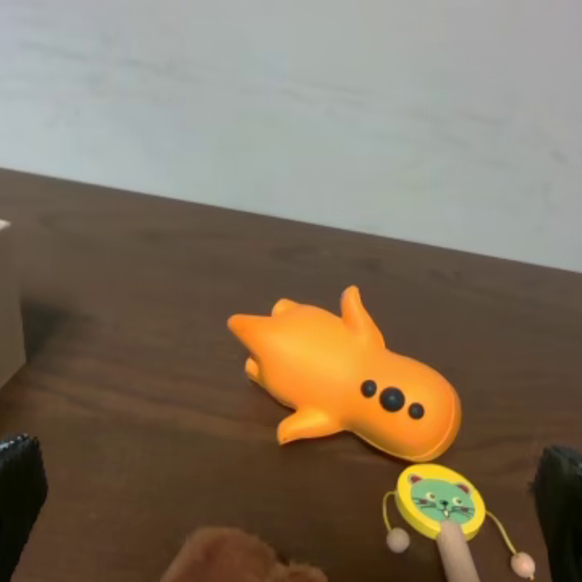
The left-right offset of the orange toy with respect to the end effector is 4.2 centimeters to the right.
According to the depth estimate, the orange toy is 30.2 centimeters from the camera.
